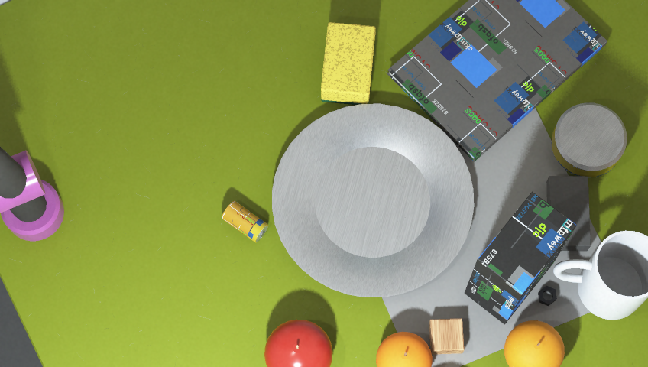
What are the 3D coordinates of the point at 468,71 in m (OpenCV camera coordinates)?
(0.175, -0.136, 1.676)

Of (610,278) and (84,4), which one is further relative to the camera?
(84,4)

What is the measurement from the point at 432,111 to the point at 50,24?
1.593 feet

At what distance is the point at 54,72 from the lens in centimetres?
169.8

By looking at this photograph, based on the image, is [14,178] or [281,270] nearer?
[14,178]

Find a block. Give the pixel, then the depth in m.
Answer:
[446, 336], 1.570 m

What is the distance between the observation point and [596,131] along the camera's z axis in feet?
5.343

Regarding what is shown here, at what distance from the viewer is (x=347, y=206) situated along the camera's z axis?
1637mm

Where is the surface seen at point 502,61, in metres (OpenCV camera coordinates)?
(0.217, -0.148, 1.679)

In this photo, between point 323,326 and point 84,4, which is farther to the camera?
point 84,4

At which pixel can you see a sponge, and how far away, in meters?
(348, 63), 1.654 meters

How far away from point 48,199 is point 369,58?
1.357ft

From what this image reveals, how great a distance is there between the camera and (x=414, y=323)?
5.247ft

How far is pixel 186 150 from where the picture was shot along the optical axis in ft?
5.466

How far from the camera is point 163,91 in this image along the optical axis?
1689mm

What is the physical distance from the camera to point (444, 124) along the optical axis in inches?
65.21

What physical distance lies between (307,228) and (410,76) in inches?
8.92

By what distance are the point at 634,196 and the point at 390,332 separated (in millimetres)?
334

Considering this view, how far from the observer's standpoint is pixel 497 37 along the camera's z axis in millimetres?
1688
